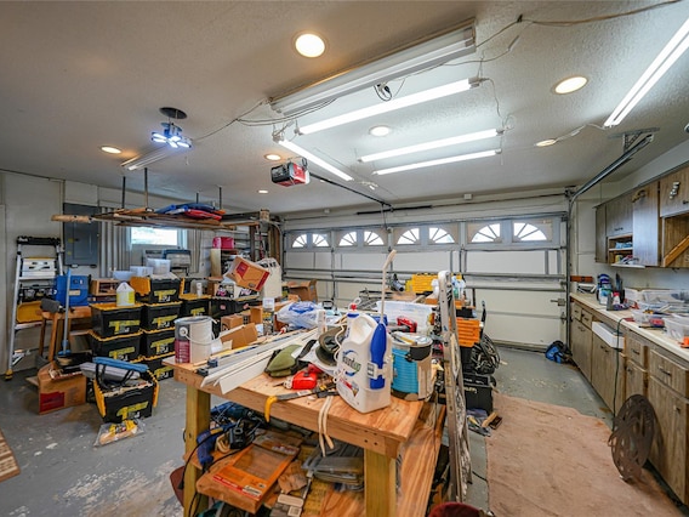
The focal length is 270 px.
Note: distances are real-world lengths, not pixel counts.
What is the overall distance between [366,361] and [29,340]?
5.50 m

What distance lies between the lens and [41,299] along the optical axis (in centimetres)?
376

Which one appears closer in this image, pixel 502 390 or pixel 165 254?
pixel 502 390

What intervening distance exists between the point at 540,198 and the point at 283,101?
4848 millimetres

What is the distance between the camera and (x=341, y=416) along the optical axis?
0.98 meters

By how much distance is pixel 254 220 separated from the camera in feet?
11.6

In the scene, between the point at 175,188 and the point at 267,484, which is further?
the point at 175,188

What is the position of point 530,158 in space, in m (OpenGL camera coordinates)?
(2.24, 1.21, -3.32)

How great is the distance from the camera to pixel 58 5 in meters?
1.22

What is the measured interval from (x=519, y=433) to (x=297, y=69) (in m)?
3.56

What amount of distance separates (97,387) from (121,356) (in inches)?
33.6

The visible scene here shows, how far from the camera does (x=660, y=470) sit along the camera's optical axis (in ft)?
6.54

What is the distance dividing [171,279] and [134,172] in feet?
5.24

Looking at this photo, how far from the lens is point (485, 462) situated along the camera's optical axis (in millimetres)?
2251

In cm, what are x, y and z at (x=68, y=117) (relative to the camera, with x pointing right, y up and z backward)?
(-230, 118, -221)

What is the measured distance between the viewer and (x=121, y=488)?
189cm

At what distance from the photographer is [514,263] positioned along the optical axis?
5.02 meters

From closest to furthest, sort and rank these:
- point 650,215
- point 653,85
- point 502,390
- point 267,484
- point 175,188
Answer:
point 267,484, point 653,85, point 650,215, point 502,390, point 175,188

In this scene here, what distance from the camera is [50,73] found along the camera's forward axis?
5.52 feet

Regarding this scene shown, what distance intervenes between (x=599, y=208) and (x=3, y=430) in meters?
7.61

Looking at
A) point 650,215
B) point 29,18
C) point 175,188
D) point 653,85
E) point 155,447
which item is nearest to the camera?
point 29,18

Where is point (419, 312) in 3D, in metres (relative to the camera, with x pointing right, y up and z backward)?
(0.51, -0.37, -1.86)

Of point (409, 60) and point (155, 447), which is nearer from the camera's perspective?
point (409, 60)
